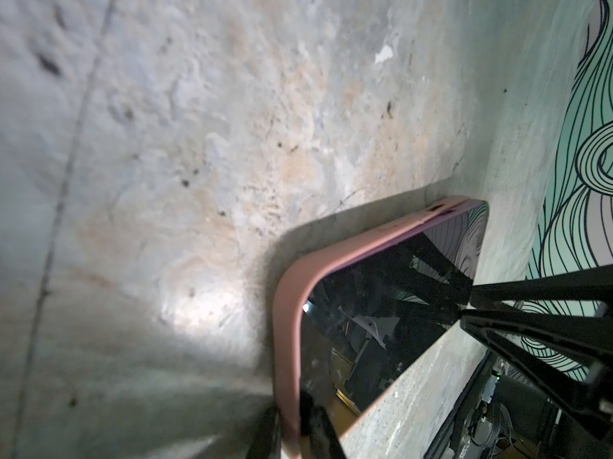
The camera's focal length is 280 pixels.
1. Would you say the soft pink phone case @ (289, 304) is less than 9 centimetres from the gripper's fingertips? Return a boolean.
true
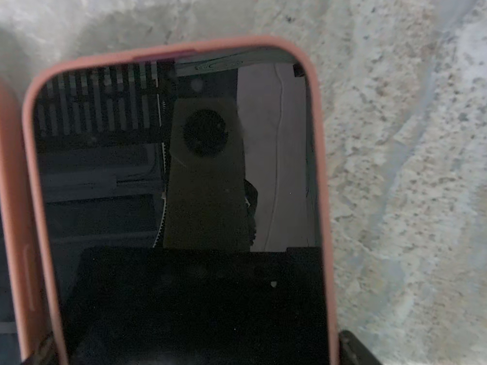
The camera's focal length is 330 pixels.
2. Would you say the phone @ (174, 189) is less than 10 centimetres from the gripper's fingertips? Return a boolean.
true
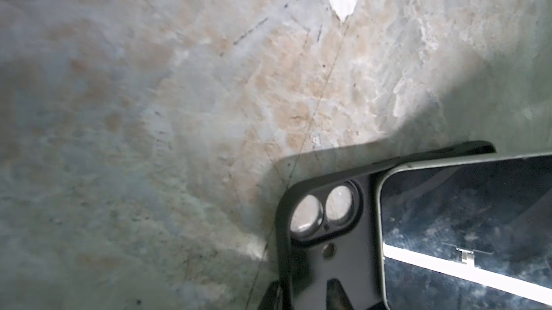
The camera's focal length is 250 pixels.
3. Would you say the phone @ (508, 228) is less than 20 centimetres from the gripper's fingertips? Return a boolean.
true
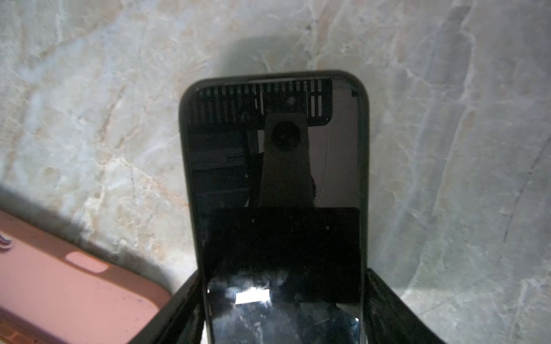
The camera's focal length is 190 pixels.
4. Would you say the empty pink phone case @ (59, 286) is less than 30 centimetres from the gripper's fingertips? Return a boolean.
true
